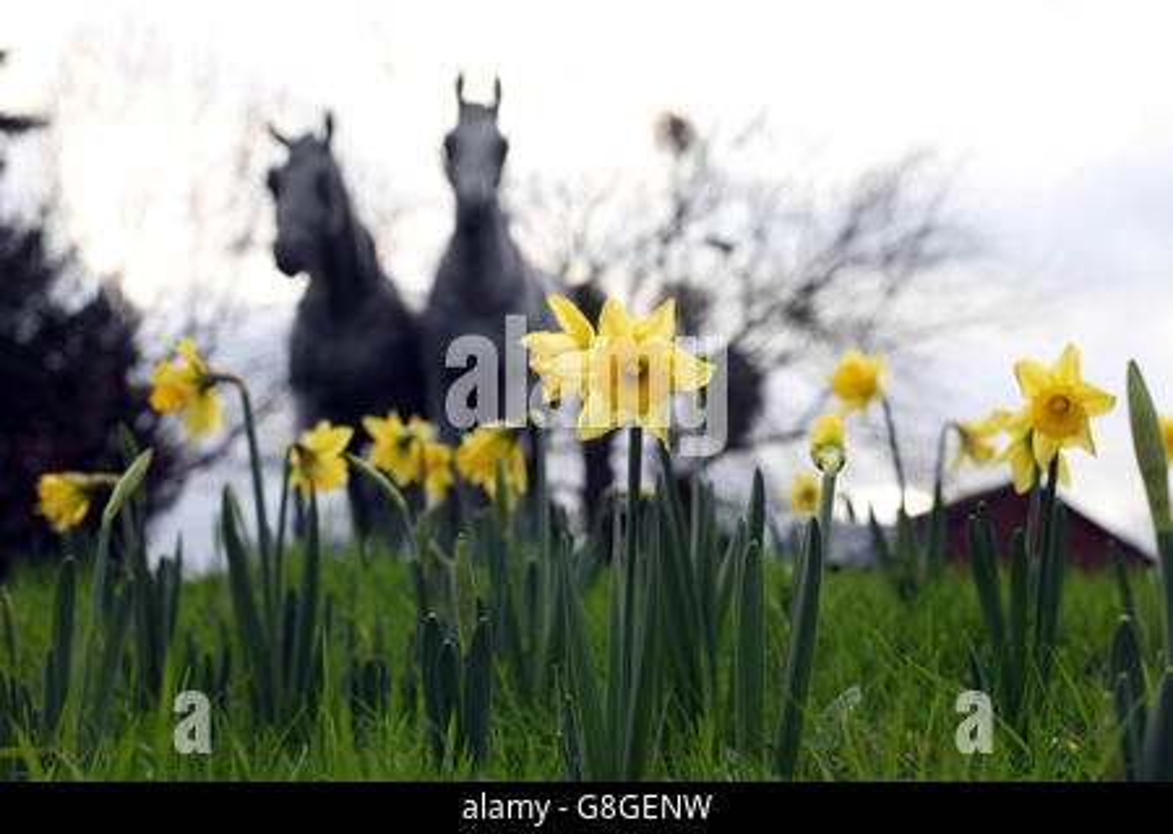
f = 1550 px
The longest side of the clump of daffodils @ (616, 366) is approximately 0.12m.
